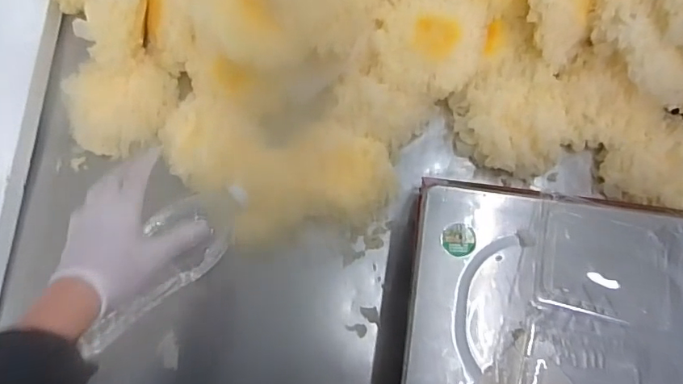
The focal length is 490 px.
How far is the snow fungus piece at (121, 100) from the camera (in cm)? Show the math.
Opposite edges: (63, 90), (180, 90)
Real size: about 13.2 cm
Apparent size = 180 - 63 = 117 px
Distance from the camera = focal length * real size / apparent size = 490 * 13.2 / 117 = 55.3 cm
